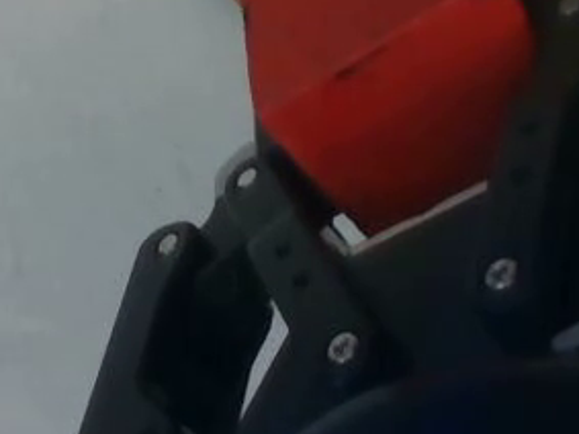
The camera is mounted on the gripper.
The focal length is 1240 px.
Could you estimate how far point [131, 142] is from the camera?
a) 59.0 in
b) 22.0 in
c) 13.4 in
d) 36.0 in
b
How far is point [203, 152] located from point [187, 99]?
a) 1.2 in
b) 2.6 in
a
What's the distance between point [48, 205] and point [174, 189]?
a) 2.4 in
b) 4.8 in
a
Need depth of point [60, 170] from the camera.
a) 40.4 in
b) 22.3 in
b
